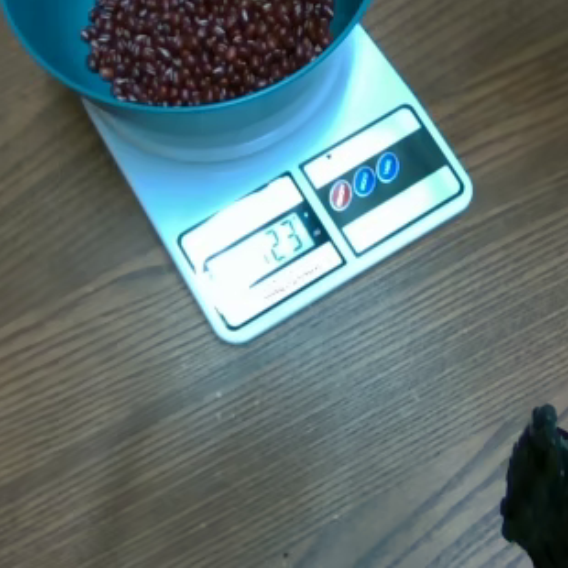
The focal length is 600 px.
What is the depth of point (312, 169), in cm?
30.9
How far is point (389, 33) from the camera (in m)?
0.351
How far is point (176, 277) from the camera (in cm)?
32.1
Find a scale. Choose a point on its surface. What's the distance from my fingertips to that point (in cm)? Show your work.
Where the fingertips would meet: at (231, 451), depth ≈ 9.5 cm
Scale: at (281, 209), depth ≈ 30.6 cm
Forward = object depth − fingertip depth = 30.6 − 9.5 = 21.1 cm
Right of the fingertips ≈ 2.4 cm
Down from the fingertips ≈ -5.0 cm
Distance = √(forward² + right² + down²) = √(21.1² + 2.4² + (-5.0)²) = 21.8 cm
